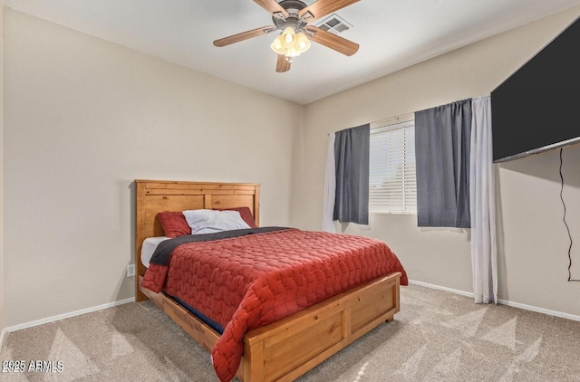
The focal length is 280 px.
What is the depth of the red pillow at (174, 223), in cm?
295.0
